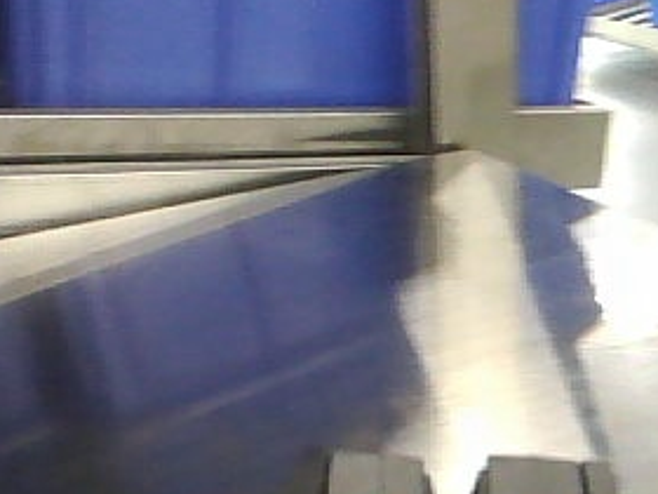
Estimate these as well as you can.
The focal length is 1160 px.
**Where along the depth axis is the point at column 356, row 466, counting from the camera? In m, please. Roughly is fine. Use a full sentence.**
From where the picture was taken, the point at column 356, row 466 is about 0.11 m away.

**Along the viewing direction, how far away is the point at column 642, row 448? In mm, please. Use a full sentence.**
The depth of the point at column 642, row 448 is 408 mm.

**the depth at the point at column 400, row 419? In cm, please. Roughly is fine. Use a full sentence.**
In camera coordinates, the point at column 400, row 419 has a depth of 44 cm.

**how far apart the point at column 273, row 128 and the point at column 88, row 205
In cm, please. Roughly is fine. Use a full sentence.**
The real-world distance between the point at column 273, row 128 and the point at column 88, row 205 is approximately 14 cm.

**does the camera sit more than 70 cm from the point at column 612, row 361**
no

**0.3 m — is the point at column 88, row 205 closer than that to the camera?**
no

